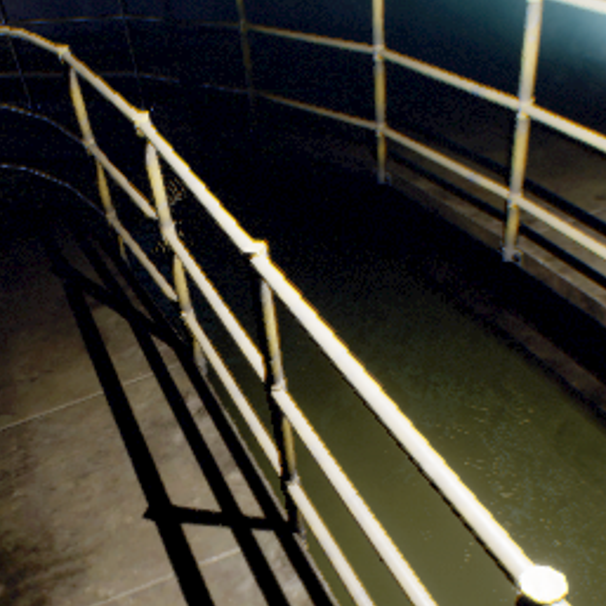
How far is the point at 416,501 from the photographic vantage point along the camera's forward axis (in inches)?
166

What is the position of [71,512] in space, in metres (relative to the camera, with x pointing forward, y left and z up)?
(3.05, 0.99, -0.91)

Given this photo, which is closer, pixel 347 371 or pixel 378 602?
pixel 347 371

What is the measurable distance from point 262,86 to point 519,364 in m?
3.40

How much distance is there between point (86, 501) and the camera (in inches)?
122

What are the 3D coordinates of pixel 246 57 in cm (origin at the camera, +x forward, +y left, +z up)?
(589, 46, 173)

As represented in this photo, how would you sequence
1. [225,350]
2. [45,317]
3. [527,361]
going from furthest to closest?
[225,350]
[527,361]
[45,317]

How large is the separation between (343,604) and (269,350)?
1.93 m

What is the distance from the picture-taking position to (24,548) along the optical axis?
114 inches

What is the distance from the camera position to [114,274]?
15.2ft

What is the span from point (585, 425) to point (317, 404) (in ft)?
5.00

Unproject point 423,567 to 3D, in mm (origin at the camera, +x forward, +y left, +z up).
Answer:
(3861, -605, -1363)

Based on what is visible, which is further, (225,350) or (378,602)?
(225,350)

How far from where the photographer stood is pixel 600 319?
392 cm

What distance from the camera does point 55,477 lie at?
324 cm

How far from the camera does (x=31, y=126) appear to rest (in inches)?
311

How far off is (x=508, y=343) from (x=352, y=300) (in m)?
1.31

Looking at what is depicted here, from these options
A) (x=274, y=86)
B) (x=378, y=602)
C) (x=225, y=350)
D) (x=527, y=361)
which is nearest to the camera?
(x=378, y=602)

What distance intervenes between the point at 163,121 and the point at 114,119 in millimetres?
604

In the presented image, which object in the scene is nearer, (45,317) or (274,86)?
(45,317)

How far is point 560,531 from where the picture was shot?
13.1 ft

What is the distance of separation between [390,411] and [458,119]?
4.46 metres

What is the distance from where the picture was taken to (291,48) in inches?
296
